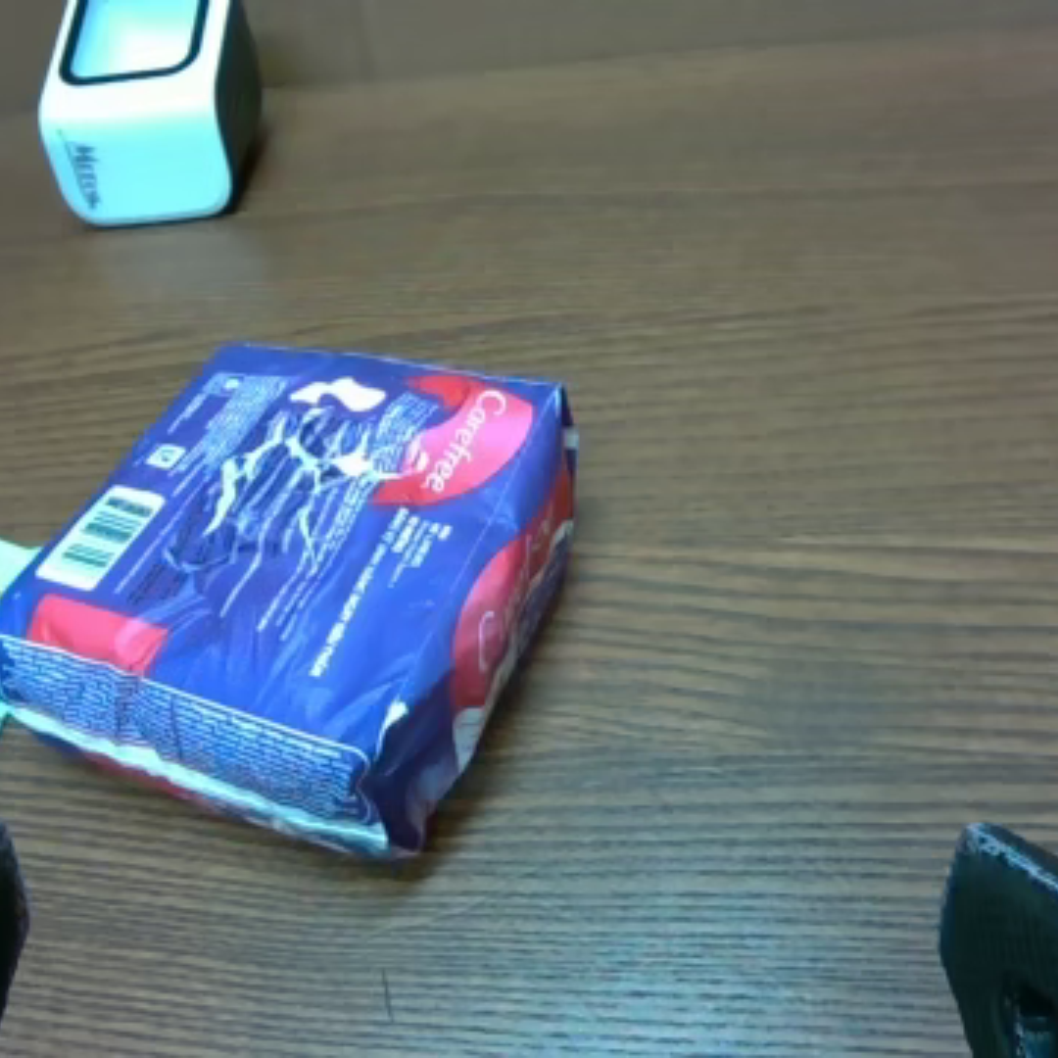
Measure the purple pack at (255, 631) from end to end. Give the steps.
Actual span ≈ 13.0 cm
Opposite edges: (173, 790), (395, 363)
Span in the image = √((395 - 173)² + (790 - 363)²) = 481 px
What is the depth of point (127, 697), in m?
0.218
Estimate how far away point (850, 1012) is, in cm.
19.8
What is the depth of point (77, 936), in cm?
23.2
